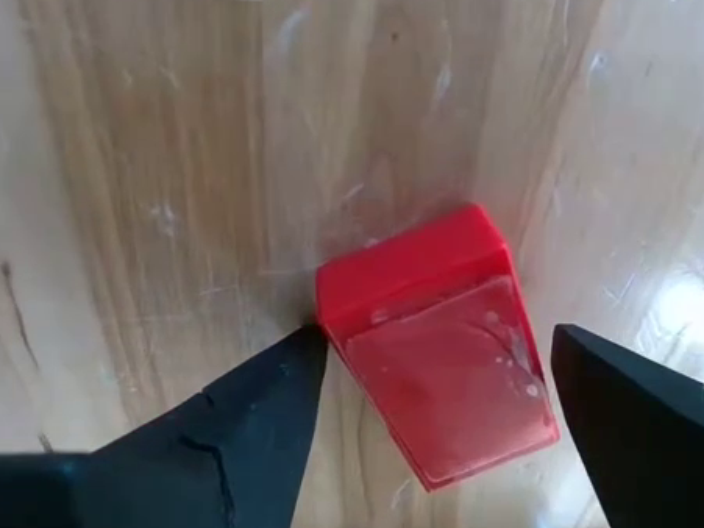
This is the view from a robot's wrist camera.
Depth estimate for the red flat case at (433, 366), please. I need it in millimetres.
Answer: 90 millimeters
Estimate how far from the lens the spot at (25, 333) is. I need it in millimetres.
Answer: 98 millimeters
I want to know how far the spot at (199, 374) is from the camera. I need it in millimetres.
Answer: 109 millimeters
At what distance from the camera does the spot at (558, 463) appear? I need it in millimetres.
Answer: 146 millimeters
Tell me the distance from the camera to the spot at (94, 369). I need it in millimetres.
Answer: 105 millimeters
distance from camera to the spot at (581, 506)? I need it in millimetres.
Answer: 163 millimeters
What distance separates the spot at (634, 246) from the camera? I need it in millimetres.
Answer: 98 millimeters
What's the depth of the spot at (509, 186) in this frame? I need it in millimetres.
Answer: 89 millimeters
